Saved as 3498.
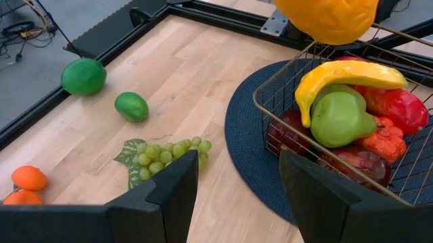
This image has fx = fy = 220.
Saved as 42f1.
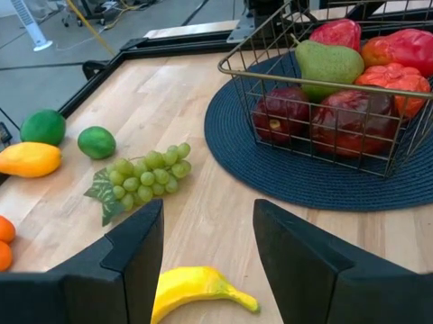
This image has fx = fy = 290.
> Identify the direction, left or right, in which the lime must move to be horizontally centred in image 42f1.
Right
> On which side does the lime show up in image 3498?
Left
